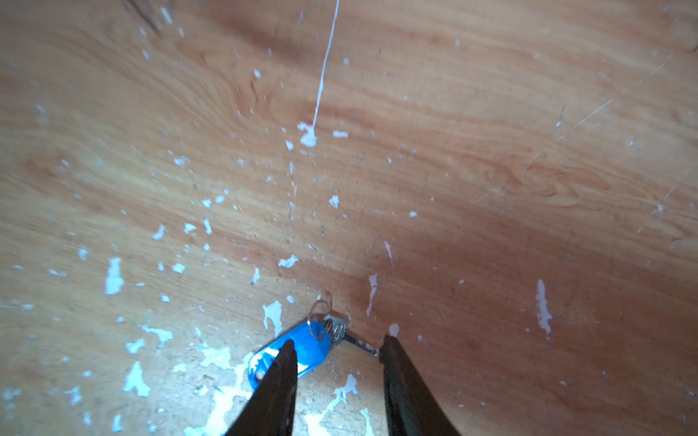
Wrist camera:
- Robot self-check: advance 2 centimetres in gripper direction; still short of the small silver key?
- Yes.
